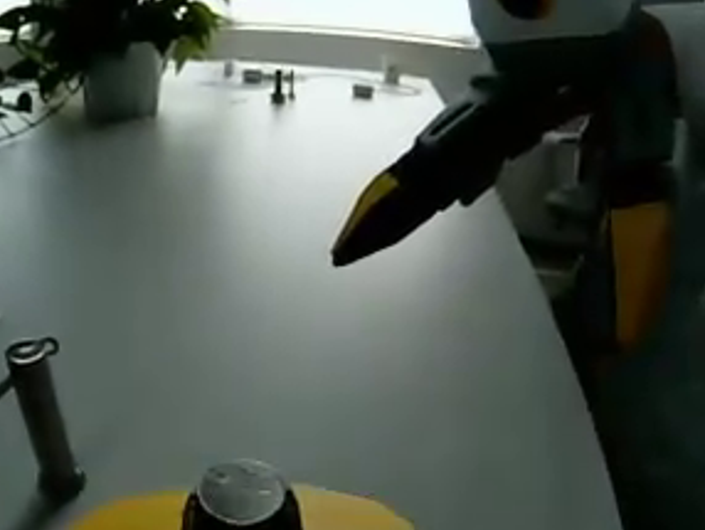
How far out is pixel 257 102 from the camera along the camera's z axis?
3.219 feet

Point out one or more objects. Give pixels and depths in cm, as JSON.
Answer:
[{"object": "bare metal pin", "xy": [240, 518], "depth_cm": 9.9}]

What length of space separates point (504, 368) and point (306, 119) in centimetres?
66.7

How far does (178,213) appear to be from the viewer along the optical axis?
41.4 centimetres

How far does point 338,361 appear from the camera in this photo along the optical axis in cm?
25.9

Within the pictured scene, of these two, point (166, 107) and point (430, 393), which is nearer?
point (430, 393)

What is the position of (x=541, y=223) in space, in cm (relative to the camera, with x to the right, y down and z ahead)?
(94.2, -20.1, 246.9)

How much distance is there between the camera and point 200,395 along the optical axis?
0.220 meters

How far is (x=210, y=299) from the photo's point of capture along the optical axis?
0.297 meters

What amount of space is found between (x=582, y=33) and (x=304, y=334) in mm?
202

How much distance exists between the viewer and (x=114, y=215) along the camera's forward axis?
1.299ft

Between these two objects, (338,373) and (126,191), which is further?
(126,191)

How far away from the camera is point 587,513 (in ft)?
0.597

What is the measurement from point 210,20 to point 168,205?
1.862ft

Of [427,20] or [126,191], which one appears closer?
[126,191]

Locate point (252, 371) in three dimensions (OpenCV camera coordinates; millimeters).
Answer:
(-47, 51, 242)

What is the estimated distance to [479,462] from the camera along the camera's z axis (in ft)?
0.677

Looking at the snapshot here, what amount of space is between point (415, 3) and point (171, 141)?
189.3 centimetres
